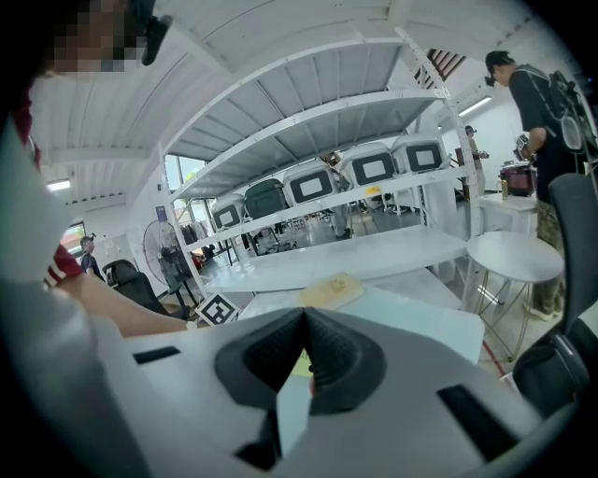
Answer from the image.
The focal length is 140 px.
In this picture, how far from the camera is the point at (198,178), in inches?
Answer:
approximately 29.1 inches
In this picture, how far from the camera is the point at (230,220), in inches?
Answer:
approximately 38.2 inches
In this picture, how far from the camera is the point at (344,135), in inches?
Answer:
approximately 35.3 inches
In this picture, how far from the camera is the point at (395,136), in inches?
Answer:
approximately 36.3 inches
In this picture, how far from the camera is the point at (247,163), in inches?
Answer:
approximately 36.5 inches
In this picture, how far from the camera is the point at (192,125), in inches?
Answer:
approximately 26.6 inches
